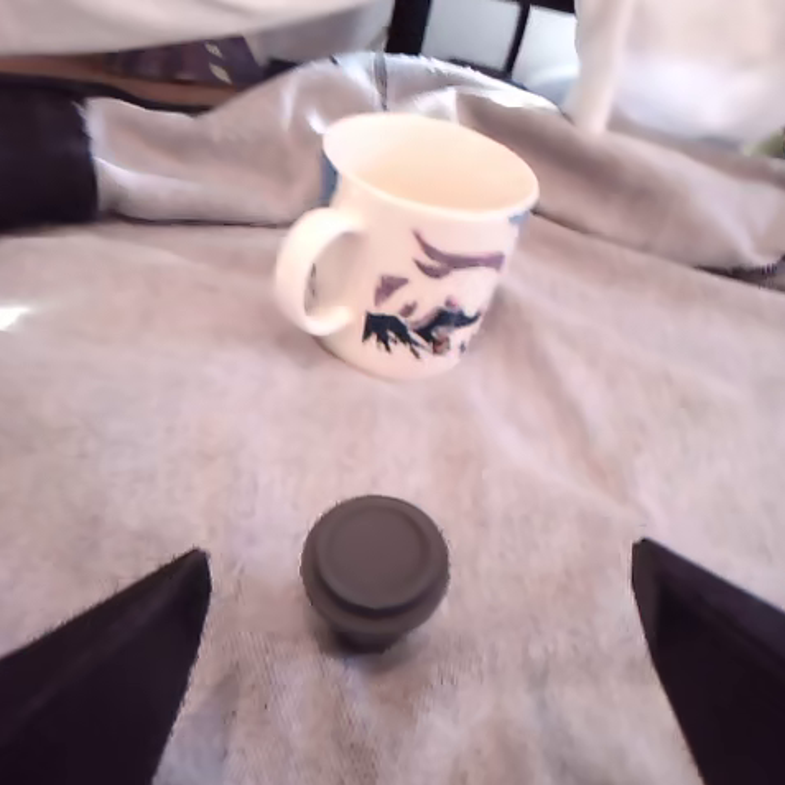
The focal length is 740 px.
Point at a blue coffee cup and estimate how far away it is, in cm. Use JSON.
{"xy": [413, 244], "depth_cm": 25.5}
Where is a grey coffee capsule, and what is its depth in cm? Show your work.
Location: (376, 571)
Edges: (315, 610), (435, 524)
Size in the image = sqrt((435 - 315)^2 + (610 - 524)^2) = 148 px
Physical size: about 3.7 cm
Depth = focal length * physical size / size in the image = 740 * 3.7 / 148 = 18.5 cm
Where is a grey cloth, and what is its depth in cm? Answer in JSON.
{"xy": [647, 428], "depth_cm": 30.0}
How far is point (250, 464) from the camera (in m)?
0.240
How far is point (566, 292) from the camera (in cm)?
37.2
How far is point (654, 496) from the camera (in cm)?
27.0
